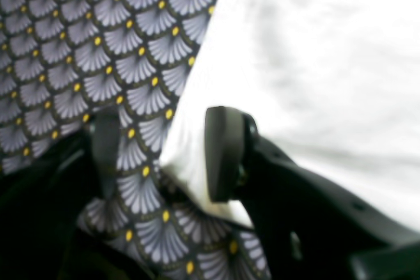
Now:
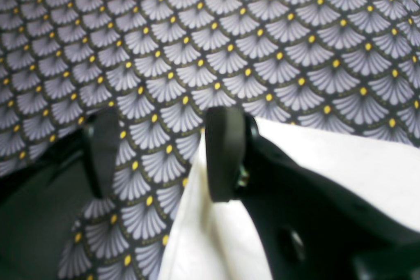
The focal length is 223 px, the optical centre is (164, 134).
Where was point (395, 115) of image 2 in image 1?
out of view
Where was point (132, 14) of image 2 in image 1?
out of view
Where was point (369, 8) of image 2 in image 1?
out of view
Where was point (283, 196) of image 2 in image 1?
on the gripper
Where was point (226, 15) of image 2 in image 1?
out of view
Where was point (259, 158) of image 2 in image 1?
on the gripper
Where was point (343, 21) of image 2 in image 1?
out of view
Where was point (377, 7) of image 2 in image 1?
out of view
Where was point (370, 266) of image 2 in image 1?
on the gripper
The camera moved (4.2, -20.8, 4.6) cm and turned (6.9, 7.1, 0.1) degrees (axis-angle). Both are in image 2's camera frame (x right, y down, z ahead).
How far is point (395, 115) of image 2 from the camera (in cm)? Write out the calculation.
Match in image 1: out of view, so can't triangulate
Depth by eye ≈ 14.9 cm
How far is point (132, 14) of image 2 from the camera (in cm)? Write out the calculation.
Match in image 1: out of view, so can't triangulate
Depth by eye ≈ 21.9 cm
